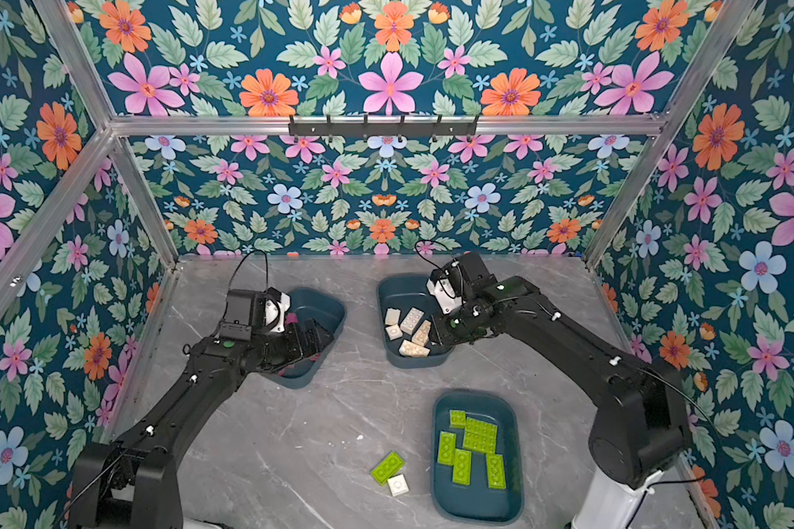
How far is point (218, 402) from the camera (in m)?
0.582
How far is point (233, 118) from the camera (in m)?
0.938
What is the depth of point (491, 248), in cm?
123.9
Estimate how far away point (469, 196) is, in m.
1.117
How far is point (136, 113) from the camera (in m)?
0.935
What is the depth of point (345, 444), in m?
0.896
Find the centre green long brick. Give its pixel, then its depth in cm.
(447, 447), 88.4 cm
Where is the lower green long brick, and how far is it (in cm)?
(393, 462), 87.0 cm
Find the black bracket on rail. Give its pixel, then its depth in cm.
(365, 130), 93.3 cm
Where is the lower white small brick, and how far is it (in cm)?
(397, 485), 83.7 cm
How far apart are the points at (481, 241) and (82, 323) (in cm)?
98.1
